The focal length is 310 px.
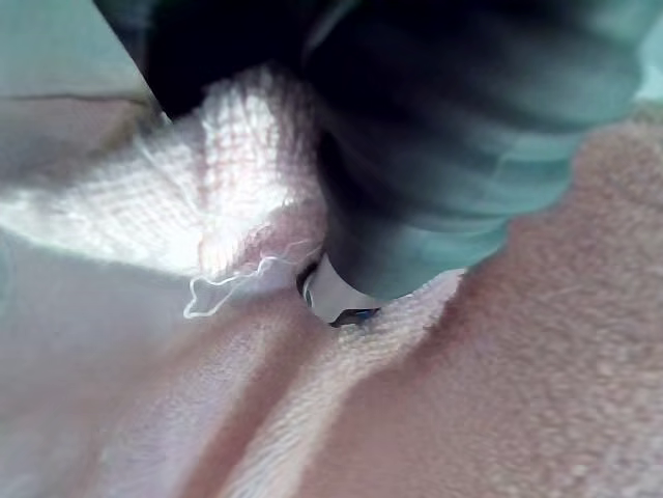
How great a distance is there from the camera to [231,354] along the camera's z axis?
11.9 cm

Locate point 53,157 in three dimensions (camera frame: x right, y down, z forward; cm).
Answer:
(-8.9, -3.2, 9.5)

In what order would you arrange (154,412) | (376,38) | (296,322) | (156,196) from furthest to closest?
(154,412) > (296,322) > (156,196) > (376,38)

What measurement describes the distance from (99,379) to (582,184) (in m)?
0.199

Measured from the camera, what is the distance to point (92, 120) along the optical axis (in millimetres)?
154

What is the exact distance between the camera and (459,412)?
0.079 m

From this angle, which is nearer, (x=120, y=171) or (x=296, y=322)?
(x=120, y=171)

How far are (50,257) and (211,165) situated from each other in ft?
0.267

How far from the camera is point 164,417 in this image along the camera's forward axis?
0.131 m

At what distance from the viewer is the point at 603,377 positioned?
0.068 meters

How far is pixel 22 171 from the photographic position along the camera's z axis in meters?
0.089

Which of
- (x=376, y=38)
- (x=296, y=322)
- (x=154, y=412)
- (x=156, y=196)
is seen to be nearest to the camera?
(x=376, y=38)

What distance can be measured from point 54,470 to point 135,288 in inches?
3.15

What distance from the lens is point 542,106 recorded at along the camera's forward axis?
4.4cm

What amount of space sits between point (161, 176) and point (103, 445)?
130 millimetres

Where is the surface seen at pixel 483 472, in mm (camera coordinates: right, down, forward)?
(33, 49, 72)

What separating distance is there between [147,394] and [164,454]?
27 mm

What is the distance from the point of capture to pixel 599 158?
0.096 m

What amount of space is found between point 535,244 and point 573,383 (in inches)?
1.42

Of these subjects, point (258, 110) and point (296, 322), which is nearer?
point (258, 110)

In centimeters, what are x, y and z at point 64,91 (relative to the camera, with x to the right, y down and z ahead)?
(-15.7, -9.6, 17.4)

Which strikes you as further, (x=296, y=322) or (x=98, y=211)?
(x=296, y=322)

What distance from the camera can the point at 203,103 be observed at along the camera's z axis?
66 millimetres
